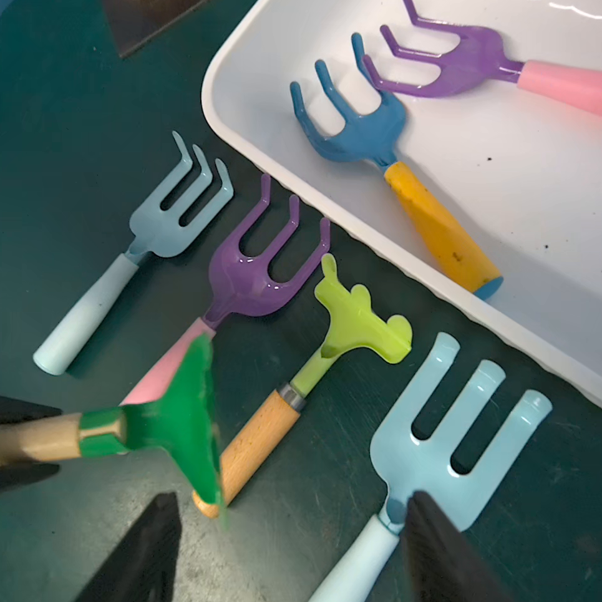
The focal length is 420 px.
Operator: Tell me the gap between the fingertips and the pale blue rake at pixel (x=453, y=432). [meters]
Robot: about 0.186 m
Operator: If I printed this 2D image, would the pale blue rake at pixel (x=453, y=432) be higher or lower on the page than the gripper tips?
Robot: higher
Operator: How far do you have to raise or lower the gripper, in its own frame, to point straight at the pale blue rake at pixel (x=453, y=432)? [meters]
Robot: down 0.091 m
